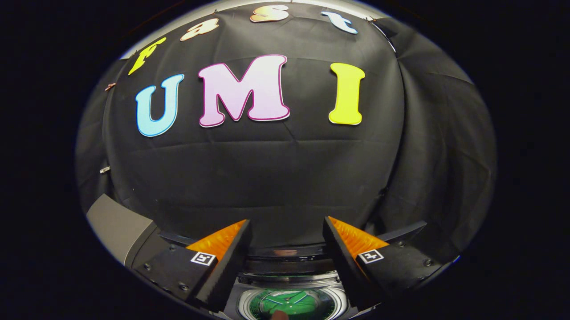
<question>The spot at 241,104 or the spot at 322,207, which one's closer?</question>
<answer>spot at 241,104</answer>
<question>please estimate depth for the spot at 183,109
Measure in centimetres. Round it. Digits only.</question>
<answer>43</answer>
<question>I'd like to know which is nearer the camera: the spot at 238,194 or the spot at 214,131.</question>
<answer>spot at 214,131</answer>
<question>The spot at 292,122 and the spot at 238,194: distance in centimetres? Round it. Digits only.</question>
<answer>40</answer>
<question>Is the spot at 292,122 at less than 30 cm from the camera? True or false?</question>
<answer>false</answer>
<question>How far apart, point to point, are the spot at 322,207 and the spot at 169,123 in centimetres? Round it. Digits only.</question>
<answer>83</answer>
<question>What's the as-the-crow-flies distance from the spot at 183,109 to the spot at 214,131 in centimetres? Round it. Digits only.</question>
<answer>19</answer>
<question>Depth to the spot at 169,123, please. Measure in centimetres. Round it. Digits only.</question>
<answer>44</answer>
